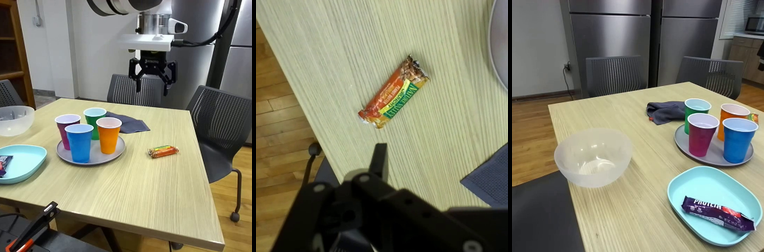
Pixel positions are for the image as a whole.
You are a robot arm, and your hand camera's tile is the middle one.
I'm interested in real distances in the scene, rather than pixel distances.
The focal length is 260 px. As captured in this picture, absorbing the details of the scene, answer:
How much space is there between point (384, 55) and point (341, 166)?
0.704 feet

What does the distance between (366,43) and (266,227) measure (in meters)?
1.72

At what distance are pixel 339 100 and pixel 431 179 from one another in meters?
0.22

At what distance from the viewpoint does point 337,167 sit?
47.7 cm

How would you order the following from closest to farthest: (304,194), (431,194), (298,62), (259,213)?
(304,194) → (298,62) → (431,194) → (259,213)

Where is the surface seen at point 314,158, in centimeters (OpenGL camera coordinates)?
(-33.4, -16.1, -132.9)

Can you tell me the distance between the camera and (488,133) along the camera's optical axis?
0.41 m

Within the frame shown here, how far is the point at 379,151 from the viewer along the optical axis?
0.475ft

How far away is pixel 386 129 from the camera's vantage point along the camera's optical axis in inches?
16.89

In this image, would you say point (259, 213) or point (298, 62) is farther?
point (259, 213)

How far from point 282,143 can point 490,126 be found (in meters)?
1.22

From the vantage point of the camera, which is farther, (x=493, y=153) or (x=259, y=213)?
(x=259, y=213)

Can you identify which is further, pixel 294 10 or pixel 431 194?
pixel 431 194

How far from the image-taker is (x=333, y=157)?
46.7 centimetres

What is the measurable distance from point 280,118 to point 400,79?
3.621 ft

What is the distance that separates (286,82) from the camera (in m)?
1.24

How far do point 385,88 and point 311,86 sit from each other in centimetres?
11.8

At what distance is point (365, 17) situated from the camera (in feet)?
1.16

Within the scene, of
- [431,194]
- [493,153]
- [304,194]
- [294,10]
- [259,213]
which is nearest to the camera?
[304,194]

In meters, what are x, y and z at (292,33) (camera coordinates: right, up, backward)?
(-0.124, 0.130, -0.374)

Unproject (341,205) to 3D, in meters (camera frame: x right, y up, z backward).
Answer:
(-0.017, -0.035, -0.114)

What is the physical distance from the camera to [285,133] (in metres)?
1.37

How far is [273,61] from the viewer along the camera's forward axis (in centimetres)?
119.9
